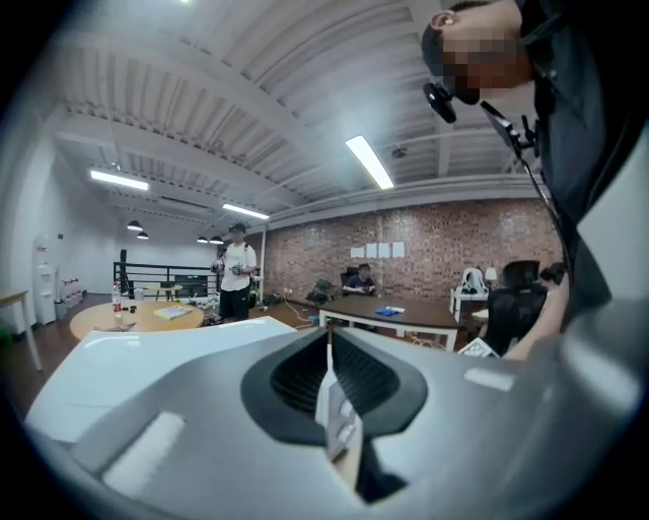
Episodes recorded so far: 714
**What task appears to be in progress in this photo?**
A gripper appears to be held over or near a white surface, possibly for handling an object there, although the exact task is unclear.

**Where along the depth axis is the person located at (x=235, y=275), counting from the camera, in metres?**
1.67

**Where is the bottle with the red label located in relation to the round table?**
The bottle is standing on the round table.

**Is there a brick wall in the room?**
Yes, there is.

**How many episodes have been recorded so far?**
714 episodes

**How far apart, point to point, are the spot at pixel (x=438, y=297) and the person located at (x=235, y=275), in metres?**
3.17

